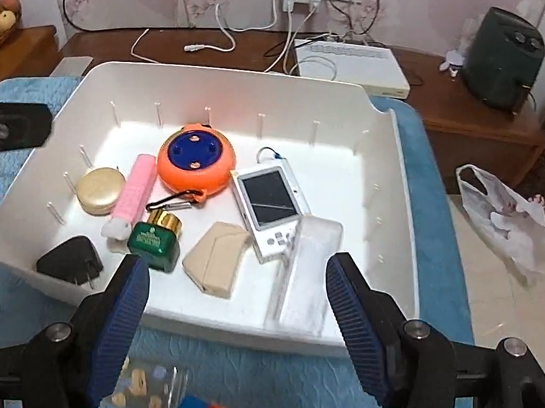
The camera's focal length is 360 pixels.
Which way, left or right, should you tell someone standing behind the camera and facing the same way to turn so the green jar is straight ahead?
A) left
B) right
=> A
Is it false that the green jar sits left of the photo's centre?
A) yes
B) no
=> B
